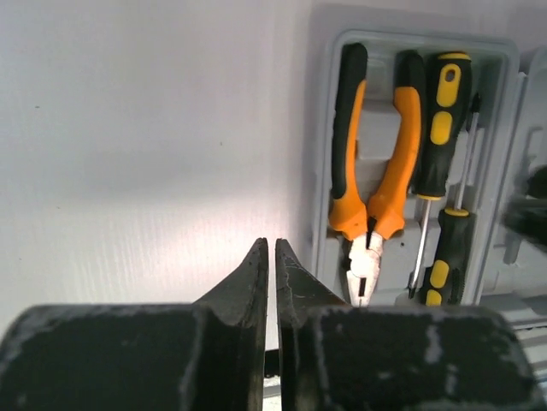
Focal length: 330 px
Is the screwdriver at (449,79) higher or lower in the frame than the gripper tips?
higher
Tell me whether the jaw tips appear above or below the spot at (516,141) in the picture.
below
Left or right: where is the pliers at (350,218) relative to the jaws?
right
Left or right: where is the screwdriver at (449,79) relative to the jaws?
right
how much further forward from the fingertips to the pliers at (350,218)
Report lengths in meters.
~0.037 meters
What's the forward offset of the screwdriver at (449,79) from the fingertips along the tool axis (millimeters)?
~95 millimeters
